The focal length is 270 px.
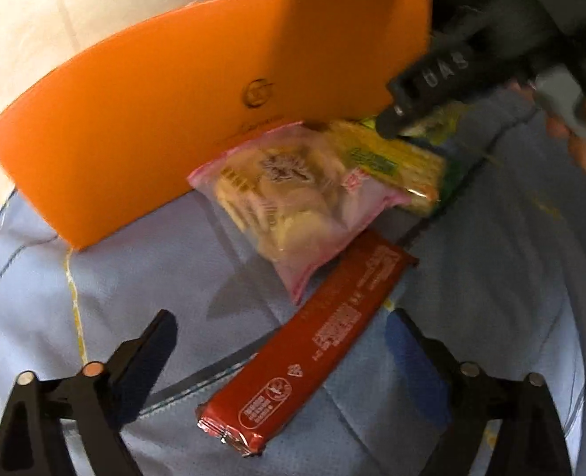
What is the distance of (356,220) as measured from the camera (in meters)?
0.138

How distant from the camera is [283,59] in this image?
5.62 inches

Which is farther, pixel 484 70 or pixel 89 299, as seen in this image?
pixel 89 299

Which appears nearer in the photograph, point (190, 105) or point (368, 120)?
point (190, 105)

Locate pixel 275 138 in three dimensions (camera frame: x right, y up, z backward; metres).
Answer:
(-0.011, 0.065, -0.170)

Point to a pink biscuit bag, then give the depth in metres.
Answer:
(293, 205), 0.140 metres

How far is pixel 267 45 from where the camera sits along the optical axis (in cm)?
13.1

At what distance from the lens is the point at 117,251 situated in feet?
0.505

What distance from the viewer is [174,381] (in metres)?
0.107

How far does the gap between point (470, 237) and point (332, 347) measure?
10.6 centimetres

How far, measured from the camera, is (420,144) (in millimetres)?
187

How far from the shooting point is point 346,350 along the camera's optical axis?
0.108 m

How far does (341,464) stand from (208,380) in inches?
2.73

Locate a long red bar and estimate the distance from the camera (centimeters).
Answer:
(320, 347), 10.6 centimeters

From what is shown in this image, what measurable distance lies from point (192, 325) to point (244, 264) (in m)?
0.042

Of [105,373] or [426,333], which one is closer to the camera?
[105,373]

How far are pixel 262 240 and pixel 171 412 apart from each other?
0.097 metres

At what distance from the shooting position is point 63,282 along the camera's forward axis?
14.2 cm

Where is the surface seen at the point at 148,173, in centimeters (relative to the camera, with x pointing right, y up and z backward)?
(-9.1, 4.1, -15.3)
